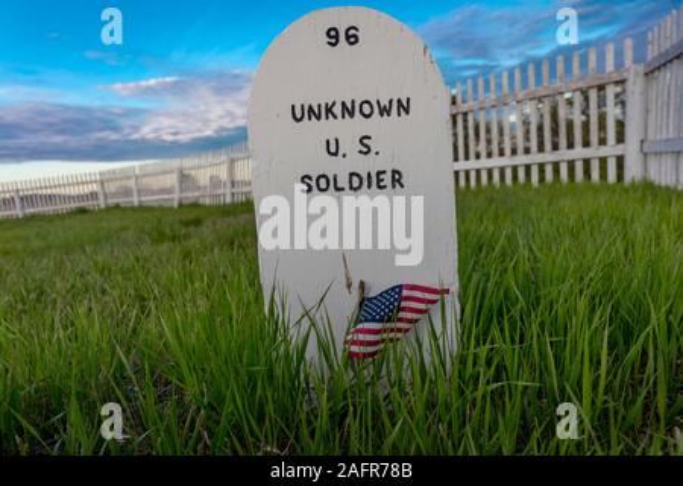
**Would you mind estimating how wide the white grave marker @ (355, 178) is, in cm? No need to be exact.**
32

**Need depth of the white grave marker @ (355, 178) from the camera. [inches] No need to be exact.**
45

